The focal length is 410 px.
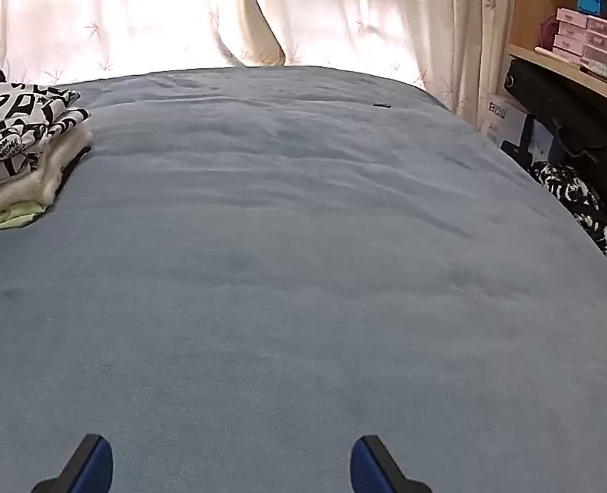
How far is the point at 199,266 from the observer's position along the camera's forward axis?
40.8 cm

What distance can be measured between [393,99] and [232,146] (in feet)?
1.908

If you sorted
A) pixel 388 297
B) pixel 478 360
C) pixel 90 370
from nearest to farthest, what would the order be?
pixel 90 370 → pixel 478 360 → pixel 388 297

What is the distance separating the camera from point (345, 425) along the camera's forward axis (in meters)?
0.274

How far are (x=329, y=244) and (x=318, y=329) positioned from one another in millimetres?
136

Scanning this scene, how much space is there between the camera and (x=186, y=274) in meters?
0.395

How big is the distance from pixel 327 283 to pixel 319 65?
115.1 centimetres

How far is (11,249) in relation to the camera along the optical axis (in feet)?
1.355

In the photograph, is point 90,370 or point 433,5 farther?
point 433,5

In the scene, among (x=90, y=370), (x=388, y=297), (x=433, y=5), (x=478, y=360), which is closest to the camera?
(x=90, y=370)

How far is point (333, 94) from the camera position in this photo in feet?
3.415

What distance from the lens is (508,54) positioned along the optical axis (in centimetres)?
118.2

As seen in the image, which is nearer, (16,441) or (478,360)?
(16,441)

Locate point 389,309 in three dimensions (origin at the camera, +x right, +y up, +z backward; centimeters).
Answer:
(8.3, -5.8, -38.4)

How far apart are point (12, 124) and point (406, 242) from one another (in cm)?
57.7

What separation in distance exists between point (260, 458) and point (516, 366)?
0.259 meters

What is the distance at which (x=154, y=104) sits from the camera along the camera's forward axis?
0.893 m

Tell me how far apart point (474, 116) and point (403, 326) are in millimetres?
1296

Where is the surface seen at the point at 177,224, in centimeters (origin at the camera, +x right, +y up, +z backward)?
(-14.7, 2.9, -47.3)

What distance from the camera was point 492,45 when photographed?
1.244 m

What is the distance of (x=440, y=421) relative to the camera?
11.22 inches

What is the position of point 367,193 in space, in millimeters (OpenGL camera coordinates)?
(93, 77, -587)

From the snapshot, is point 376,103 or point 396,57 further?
point 396,57
